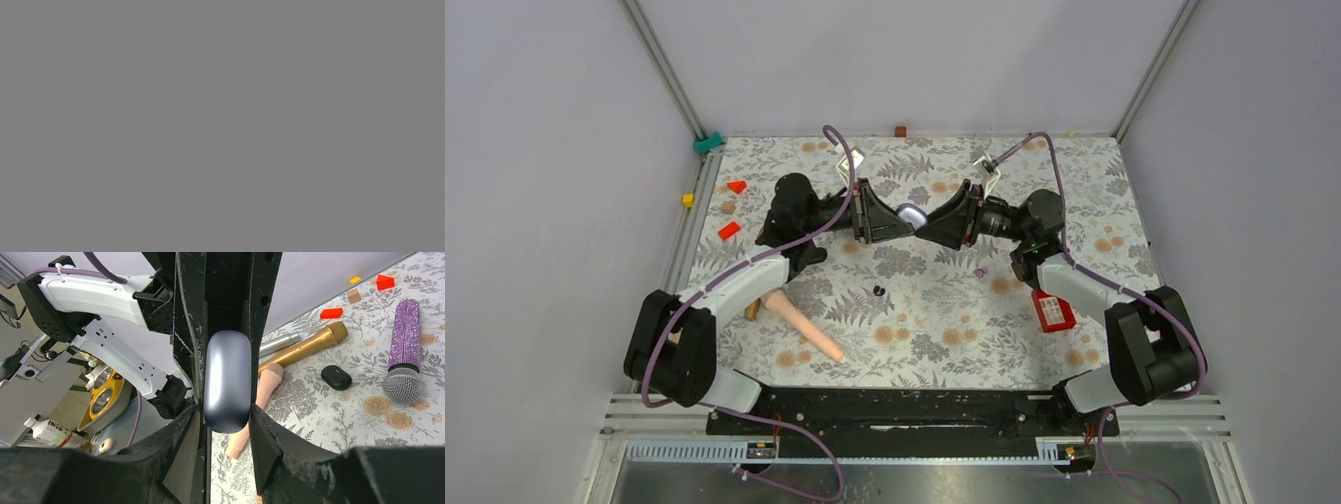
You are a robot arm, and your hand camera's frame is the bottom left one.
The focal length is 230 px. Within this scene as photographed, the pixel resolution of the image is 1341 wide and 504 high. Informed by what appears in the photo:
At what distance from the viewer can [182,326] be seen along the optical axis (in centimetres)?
20.4

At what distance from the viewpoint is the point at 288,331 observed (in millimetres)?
653

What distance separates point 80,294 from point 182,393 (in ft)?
0.980

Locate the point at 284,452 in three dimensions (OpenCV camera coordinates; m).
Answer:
(0.018, 0.022, 0.070)

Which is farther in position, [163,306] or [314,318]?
[314,318]

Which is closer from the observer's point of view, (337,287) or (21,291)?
(21,291)

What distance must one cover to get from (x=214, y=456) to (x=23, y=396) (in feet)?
7.335

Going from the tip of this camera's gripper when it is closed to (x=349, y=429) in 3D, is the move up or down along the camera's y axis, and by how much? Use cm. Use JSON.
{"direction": "down", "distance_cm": 6.2}

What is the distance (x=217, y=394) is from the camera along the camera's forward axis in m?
0.122

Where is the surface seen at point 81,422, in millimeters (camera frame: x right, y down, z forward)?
(-597, 176, 939)

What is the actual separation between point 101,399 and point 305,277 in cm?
92.6

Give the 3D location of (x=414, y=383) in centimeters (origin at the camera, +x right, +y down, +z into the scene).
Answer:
(27.2, 0.4, 32.1)

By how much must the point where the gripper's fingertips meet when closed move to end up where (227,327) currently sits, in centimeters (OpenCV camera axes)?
(0.3, -5.8, 1.9)

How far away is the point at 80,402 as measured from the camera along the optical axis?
8.324 feet

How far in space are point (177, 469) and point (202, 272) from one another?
129 millimetres

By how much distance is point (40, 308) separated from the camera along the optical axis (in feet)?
1.208

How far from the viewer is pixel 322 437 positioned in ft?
1.283

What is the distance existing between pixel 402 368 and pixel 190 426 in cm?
37.8

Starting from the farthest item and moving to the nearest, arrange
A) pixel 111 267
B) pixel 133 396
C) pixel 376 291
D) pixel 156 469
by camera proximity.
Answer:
pixel 133 396, pixel 111 267, pixel 376 291, pixel 156 469

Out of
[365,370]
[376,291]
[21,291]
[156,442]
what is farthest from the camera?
[376,291]

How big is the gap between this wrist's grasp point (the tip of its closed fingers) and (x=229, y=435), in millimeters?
381

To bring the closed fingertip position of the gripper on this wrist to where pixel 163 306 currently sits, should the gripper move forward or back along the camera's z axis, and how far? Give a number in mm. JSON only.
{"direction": "forward", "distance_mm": 131}

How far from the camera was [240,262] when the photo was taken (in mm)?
162

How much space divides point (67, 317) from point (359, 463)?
487mm

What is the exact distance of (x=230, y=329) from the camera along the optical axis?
16.9 centimetres

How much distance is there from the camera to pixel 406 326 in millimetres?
397

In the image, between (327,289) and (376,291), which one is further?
(327,289)
